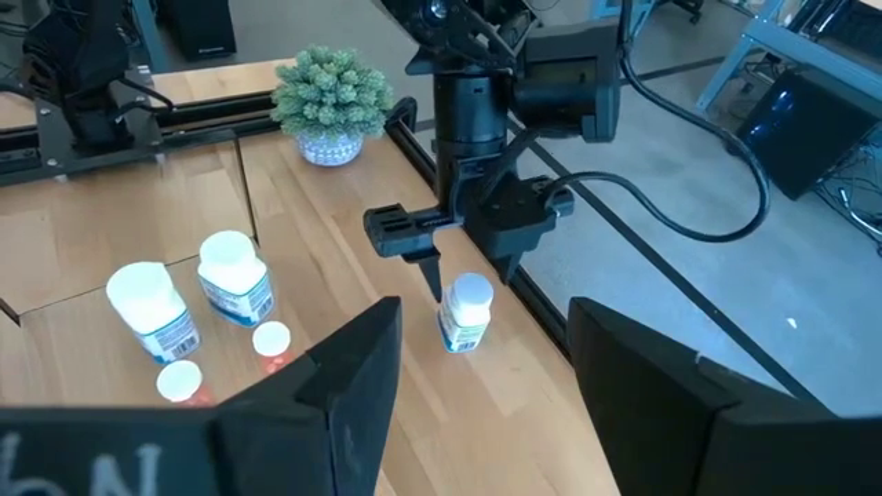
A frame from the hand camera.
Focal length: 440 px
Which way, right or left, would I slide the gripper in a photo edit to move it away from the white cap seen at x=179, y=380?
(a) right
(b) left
(a) right
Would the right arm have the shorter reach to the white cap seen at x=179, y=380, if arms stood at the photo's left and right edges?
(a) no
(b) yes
(a) no
